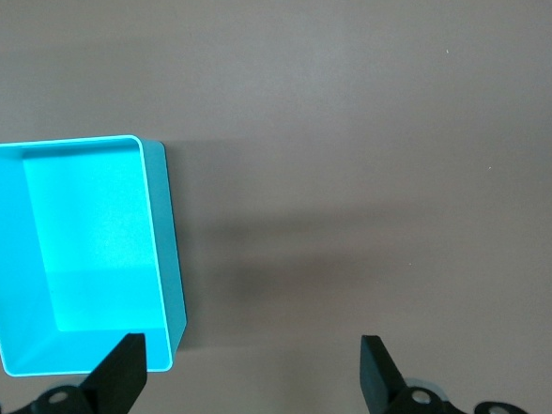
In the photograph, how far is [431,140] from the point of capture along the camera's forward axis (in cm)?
51.9

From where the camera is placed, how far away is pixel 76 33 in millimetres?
511

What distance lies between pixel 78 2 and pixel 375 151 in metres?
0.468

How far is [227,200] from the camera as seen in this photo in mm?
550

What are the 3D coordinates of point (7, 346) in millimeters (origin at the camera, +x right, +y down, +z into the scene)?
(-369, 192, 497)

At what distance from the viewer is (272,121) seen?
524 mm

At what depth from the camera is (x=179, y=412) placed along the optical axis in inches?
24.86

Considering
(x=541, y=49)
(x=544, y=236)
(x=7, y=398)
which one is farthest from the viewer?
(x=7, y=398)

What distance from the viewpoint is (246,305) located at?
0.584 metres

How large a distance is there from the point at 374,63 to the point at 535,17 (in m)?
0.219

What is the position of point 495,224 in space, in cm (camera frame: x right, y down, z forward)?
(32.8, 2.7, 54.0)

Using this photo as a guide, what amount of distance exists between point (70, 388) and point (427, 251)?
0.531 metres

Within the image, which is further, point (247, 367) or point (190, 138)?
point (247, 367)

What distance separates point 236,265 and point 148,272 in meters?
0.140

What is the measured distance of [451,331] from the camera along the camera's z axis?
22.76 inches

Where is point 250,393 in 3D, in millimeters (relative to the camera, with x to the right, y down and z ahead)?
(-44, 318, 618)

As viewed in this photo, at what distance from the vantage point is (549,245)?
0.542 m

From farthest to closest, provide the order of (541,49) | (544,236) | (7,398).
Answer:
(7,398)
(544,236)
(541,49)

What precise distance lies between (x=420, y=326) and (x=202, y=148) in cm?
43.9

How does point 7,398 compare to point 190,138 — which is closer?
point 190,138

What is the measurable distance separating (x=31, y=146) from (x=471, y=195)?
2.037 ft

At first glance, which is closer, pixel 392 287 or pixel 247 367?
pixel 392 287

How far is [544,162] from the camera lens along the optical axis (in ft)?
1.701
